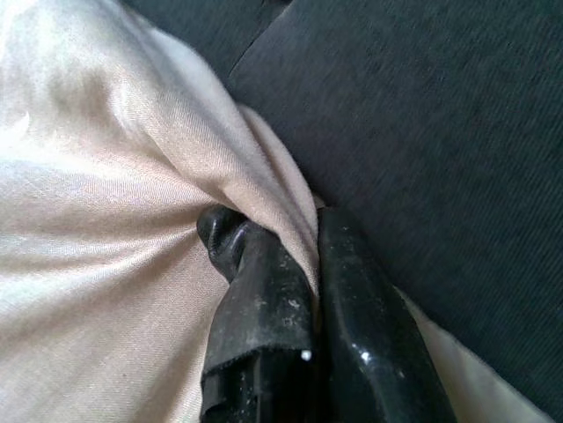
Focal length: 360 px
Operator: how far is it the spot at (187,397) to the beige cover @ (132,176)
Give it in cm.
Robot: The straight-line distance between the spot at (187,397) and the beige cover @ (132,176) is 6.0cm.
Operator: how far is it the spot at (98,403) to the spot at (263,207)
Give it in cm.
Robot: The straight-line distance between the spot at (98,403) and the spot at (263,207) is 6.5cm.
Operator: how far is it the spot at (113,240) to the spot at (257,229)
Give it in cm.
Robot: The straight-line distance between the spot at (113,240) and the spot at (257,229) is 5.2cm.
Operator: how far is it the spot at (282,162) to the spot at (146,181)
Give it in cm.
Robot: The straight-line distance between the spot at (282,162) and the spot at (146,181) is 3.9cm.
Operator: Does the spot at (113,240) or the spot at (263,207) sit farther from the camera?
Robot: Checking the spot at (113,240) against the spot at (263,207), the farther from the camera turns out to be the spot at (113,240).
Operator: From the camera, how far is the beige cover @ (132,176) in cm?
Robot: The depth of the beige cover @ (132,176) is 9.9cm.
